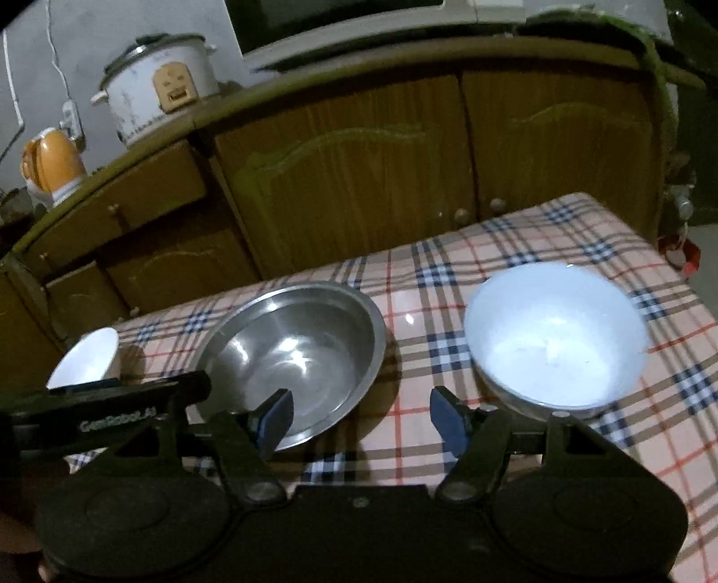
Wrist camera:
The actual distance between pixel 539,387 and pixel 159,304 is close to 0.725 m.
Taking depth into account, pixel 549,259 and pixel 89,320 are 1.015 m apart.
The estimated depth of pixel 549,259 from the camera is 0.324 m.
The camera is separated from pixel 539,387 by 0.212 m.
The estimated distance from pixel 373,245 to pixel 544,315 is 0.339 m.
